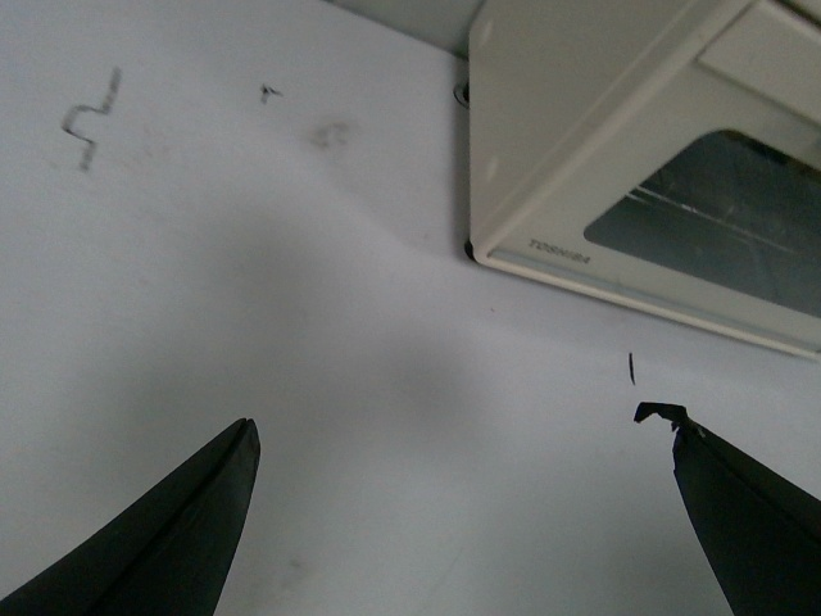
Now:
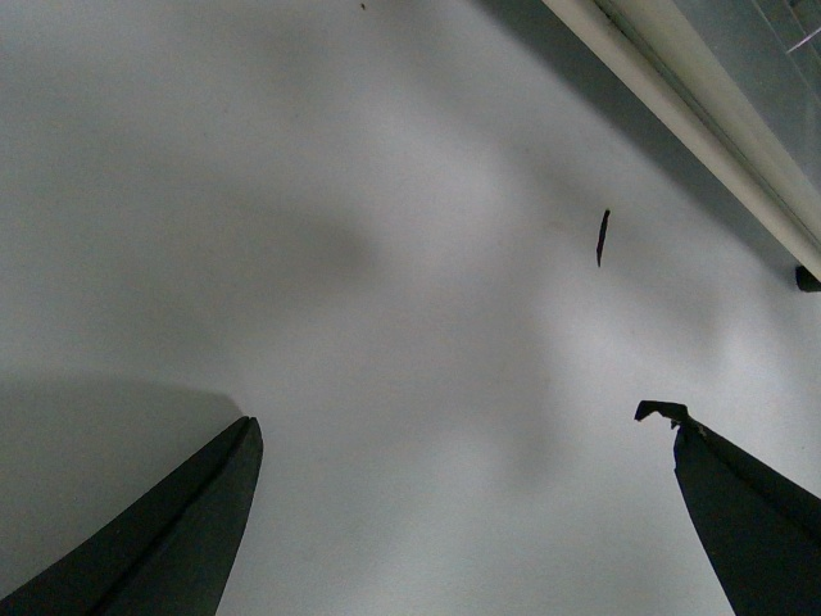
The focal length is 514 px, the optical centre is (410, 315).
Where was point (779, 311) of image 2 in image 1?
[790, 368]
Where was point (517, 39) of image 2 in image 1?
[556, 290]
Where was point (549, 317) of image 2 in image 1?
[613, 419]
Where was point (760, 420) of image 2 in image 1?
[796, 448]
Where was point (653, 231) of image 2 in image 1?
[664, 353]
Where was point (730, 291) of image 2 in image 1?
[738, 368]
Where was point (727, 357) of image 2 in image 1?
[750, 411]
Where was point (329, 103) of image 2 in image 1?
[489, 359]
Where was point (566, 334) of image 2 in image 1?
[626, 425]
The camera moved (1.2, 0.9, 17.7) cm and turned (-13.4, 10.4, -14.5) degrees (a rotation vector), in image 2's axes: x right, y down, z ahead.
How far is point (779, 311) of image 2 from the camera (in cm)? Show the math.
Same point in image 1: (790, 368)
Lens distortion: small
With the camera's turn undone = (790, 368) rotated by (13.4, -10.4, 14.5) degrees = (650, 321)
Disparity in x = 650 - 779 = -129 px
Pixels from centre = 650 - 410 = 240 px
Depth = (focal length * move right - pixels from centre * move ahead) / disparity = (514 * 1.2 - 240 * 17.7) / (-129) = (616.8 - 4248) / (-129) = -3631.2 / (-129) = 28.1 cm
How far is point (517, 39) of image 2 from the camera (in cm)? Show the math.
Same point in image 1: (556, 290)
Lens distortion: small
With the camera's turn undone = (556, 290) rotated by (13.4, -10.4, 14.5) degrees = (479, 196)
Disparity in y = 196 - 39 = 157 px
Pixels from centre = 196 - 315 = -119 px
Depth = (focal length * move down - pixels from centre * move ahead) / disparity = (514 * 0.9 - (-119) * 17.7) / 157 = (462.6 - (-2106.3)) / 157 = 2568.9 / 157 = 16.4 cm
